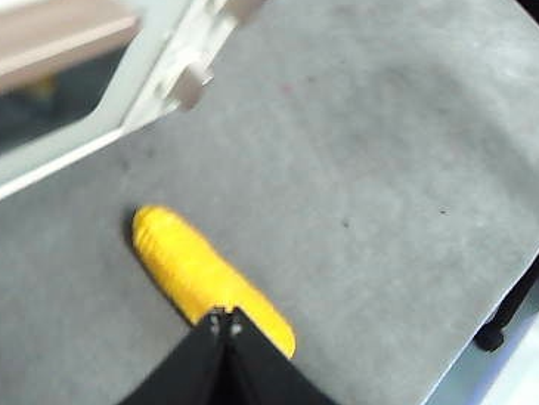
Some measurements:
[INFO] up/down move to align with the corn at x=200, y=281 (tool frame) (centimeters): down by 12
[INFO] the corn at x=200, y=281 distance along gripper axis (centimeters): 26
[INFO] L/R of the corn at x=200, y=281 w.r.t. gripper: left
